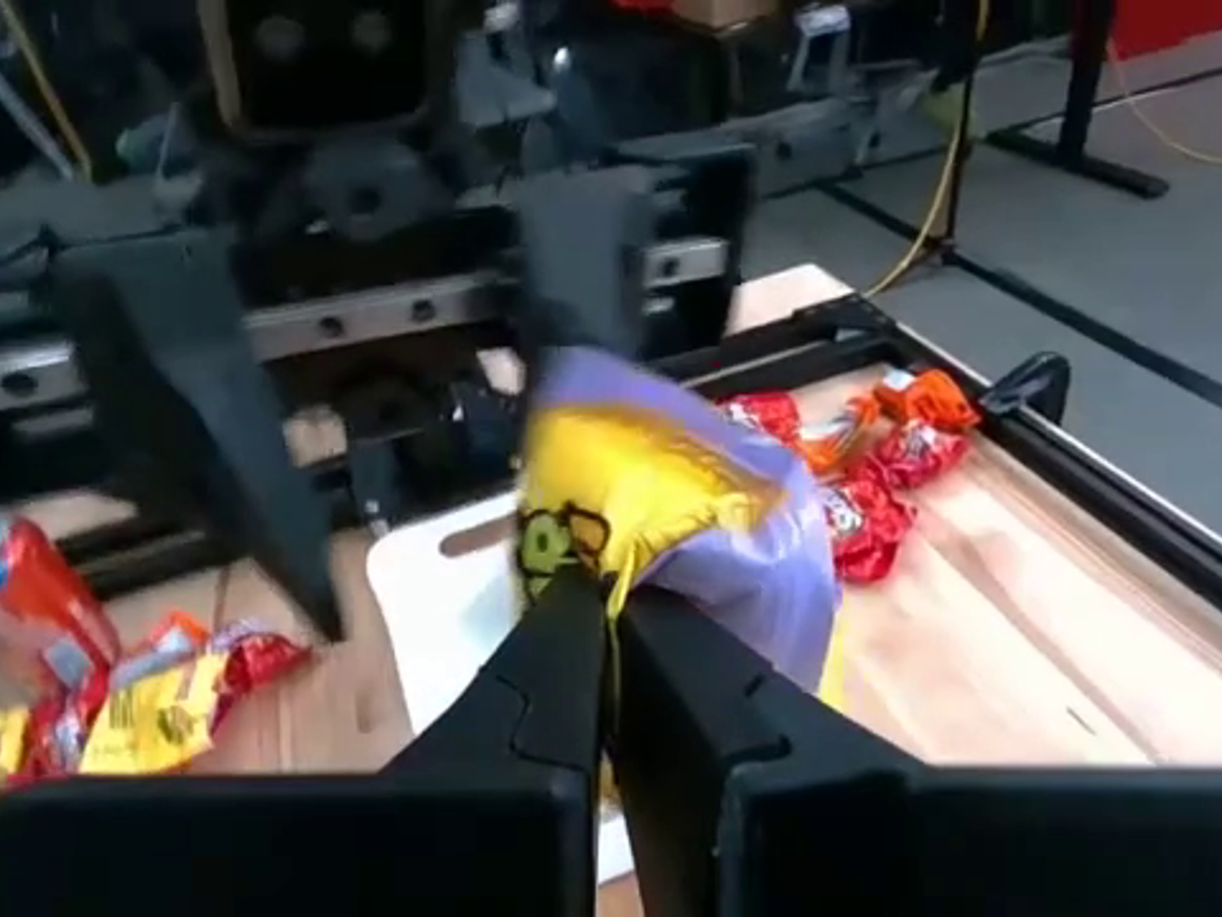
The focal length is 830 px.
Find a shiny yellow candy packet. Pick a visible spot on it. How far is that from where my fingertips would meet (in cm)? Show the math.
Where the fingertips would meet: pixel (612, 599), depth: about 10.9 cm
Shiny yellow candy packet: pixel (665, 495), depth: about 9.9 cm
Ahead = object depth - fingertip depth = 9.9 - 10.9 = -1.0 cm
Right of the fingertips: about 0.5 cm
Down from the fingertips: about -1.4 cm
Total distance = sqrt(ahead^2 + right^2 + down^2) = sqrt((-1.0)^2 + 0.5^2 + (-1.4)^2) = 1.8 cm
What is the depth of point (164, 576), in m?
0.59
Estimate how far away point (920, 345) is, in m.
0.64
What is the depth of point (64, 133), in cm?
286.0
